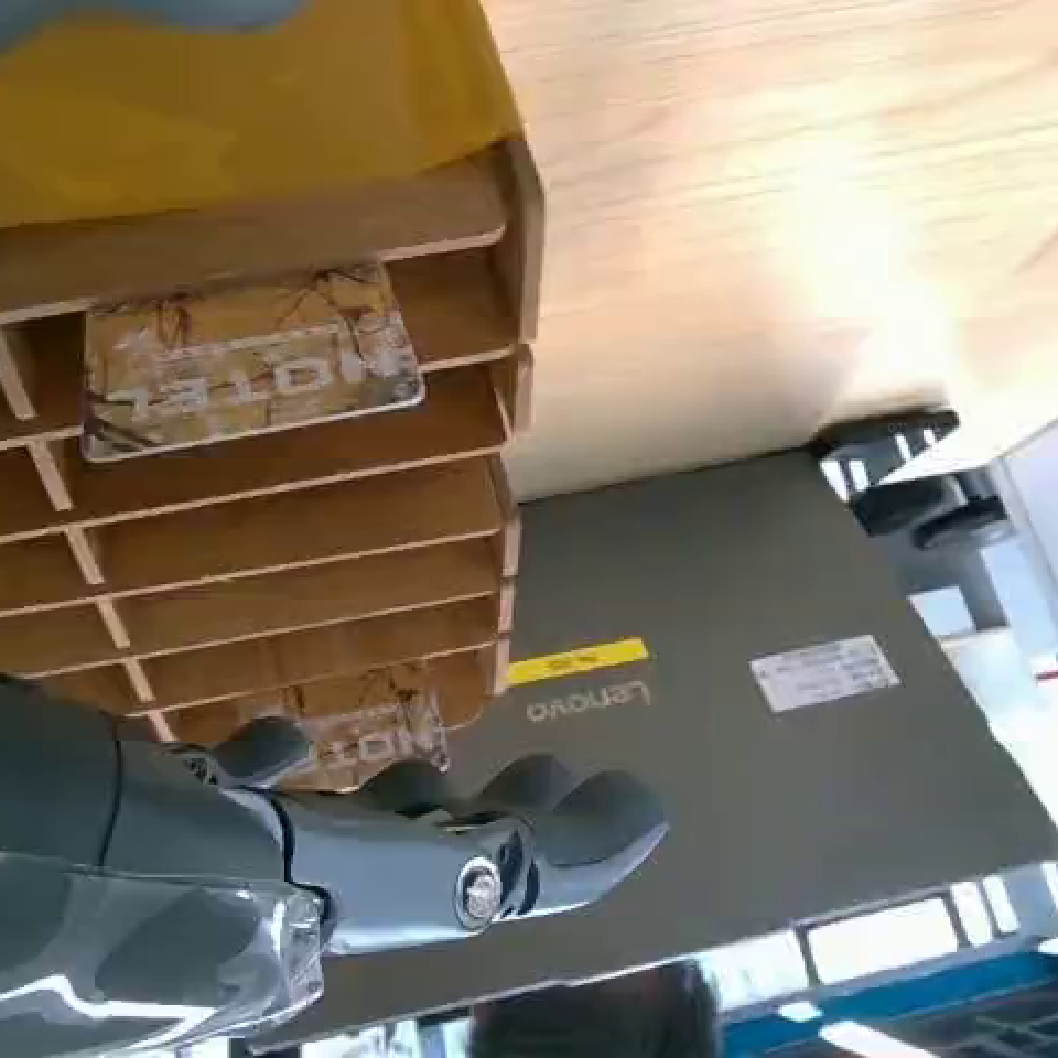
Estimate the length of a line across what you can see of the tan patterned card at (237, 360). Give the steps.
Physical span: about 5.5 cm
Opposite edges: (86, 387), (407, 331)
Span in pixels = sqrt((407 - 86)^2 + (387 - 331)^2) = 326 px
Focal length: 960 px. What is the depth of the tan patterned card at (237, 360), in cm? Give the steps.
Distance = focal length * physical span / span in pixels = 960 * 5.5 / 326 = 16.2 cm
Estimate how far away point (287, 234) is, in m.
0.177
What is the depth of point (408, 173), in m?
0.183
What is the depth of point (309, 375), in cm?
15.8
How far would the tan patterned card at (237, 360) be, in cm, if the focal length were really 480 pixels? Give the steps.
Distance = focal length * physical span / span in pixels = 480 * 5.5 / 326 = 8.1 cm
